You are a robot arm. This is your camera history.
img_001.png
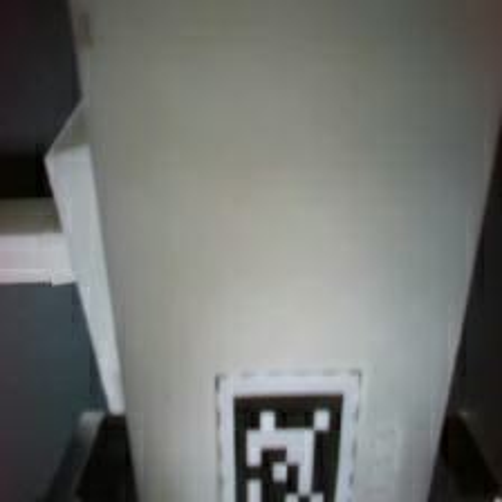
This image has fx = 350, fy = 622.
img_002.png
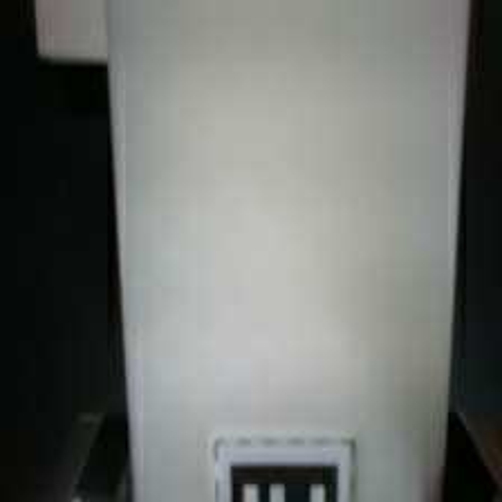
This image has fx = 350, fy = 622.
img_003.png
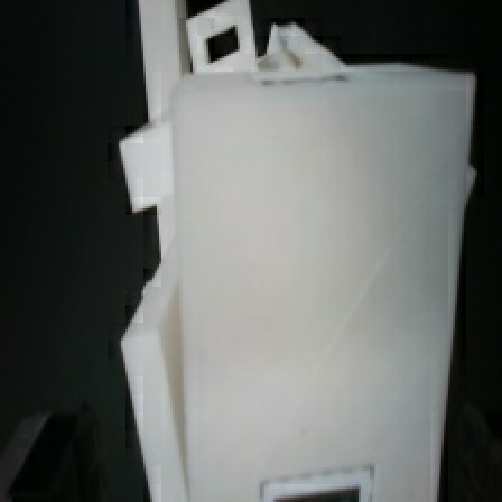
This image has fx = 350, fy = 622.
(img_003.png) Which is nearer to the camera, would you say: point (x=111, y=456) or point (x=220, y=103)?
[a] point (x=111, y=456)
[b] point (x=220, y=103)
[b]

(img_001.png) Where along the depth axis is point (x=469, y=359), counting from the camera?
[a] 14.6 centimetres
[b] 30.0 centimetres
[b]

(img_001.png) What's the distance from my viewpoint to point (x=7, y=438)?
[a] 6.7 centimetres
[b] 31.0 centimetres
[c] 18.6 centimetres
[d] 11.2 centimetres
[b]

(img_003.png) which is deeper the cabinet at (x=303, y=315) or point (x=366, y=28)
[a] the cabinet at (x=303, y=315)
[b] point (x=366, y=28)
[b]

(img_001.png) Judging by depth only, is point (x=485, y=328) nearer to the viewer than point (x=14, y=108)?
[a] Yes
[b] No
[b]

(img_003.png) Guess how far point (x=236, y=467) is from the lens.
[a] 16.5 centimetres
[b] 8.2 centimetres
[b]

